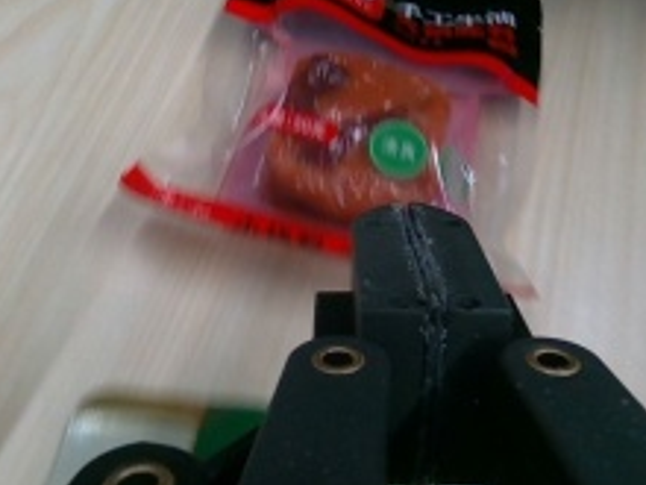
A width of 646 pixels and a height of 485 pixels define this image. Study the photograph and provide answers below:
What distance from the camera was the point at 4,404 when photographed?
15.7 centimetres

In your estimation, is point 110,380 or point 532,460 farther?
point 110,380

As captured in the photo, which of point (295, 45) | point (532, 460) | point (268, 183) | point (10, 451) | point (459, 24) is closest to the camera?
point (532, 460)

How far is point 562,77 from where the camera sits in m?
0.24

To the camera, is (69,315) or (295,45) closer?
(69,315)

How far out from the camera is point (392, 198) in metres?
0.17

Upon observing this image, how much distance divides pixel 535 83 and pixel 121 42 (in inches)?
5.79

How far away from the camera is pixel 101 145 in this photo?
19.9cm

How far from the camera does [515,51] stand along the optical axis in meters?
0.23

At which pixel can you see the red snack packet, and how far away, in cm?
(374,130), 18.0 cm

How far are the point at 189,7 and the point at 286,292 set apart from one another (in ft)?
0.40

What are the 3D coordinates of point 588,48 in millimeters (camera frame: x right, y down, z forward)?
(106, -78, 247)

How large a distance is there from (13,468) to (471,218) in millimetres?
140

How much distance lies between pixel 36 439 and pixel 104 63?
12.5 cm

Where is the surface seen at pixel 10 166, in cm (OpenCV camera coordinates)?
(-9.3, -2.3, 19.2)

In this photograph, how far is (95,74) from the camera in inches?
8.44

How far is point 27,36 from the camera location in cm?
22.0

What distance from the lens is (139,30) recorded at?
22.7 centimetres
